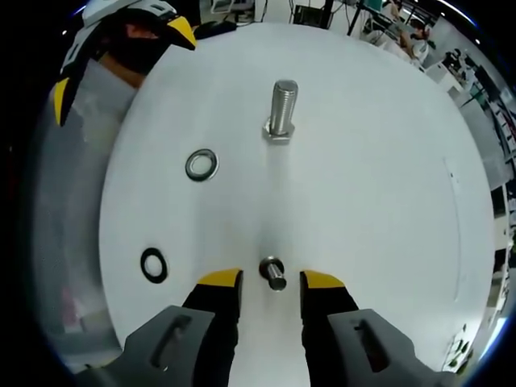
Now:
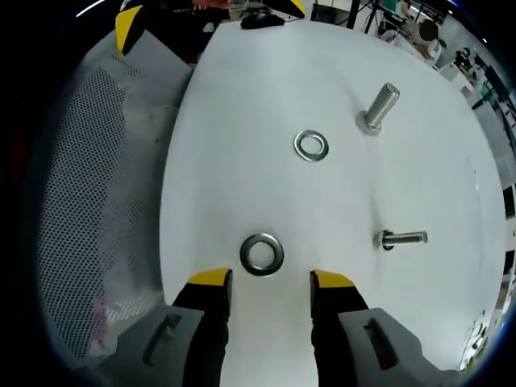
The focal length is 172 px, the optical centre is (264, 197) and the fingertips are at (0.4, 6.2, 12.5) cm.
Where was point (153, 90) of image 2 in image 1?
[103, 109]
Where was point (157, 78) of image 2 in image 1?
[104, 104]
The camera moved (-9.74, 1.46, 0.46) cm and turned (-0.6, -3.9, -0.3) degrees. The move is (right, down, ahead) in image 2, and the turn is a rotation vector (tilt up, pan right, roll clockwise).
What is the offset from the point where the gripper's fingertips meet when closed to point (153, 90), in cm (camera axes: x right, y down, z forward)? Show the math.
Same point in image 1: (103, 109)
Lens distortion: too large to triangulate
Depth by eye ≈ 15.3 cm
Right of the camera ≈ -14.1 cm
Down from the camera ≈ -13.6 cm
Offset = (right, down, depth) − fingertips = (-14.1, -13.6, 15.3) − (0.4, 6.2, 12.5) = (-14.5, -19.8, 2.8) cm
Between the fingers? no
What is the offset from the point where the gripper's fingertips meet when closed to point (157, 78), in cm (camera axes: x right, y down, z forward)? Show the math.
Same point in image 1: (104, 104)
Lens distortion: too large to triangulate
Depth by eye ≈ 15.4 cm
Right of the camera ≈ -14.3 cm
Down from the camera ≈ -15.9 cm
Offset = (right, down, depth) − fingertips = (-14.3, -15.9, 15.4) − (0.4, 6.2, 12.5) = (-14.7, -22.1, 2.9) cm
Between the fingers? no
